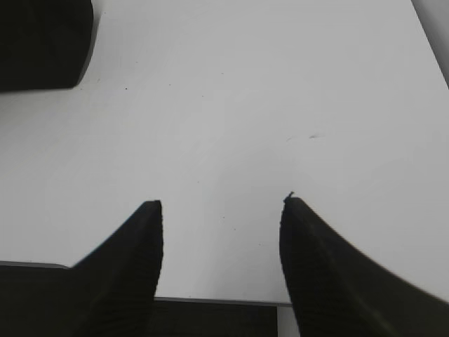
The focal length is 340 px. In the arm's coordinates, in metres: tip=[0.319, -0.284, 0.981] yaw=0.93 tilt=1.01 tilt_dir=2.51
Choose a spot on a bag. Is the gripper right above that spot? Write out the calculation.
Bag: pixel (43, 43)
Going straight down, the gripper lands at: (224, 317)
Error right in the picture ≈ -0.193 m
Error up in the picture ≈ 0.270 m
Picture right, in the arm's axes = (cos(yaw), sin(yaw)) = (cos(0.93), sin(0.93)) = (0.598, 0.802)
Picture up, in the arm's axes = (-sin(yaw), cos(yaw)) = (-0.802, 0.598)
Move = error right × picture right + error up × picture up = -0.193 × (0.598, 0.802) + 0.270 × (-0.802, 0.598) = (-0.332, 0.007) m
New position = tip + move = (0.319, -0.284) + (-0.332, 0.007) = (-0.013, -0.277) m
Length of the move = √((-0.332)² + 0.007²) = 0.332 m
Lined up (within 0.02 m)? 0.332 ≥ 0.02, so no
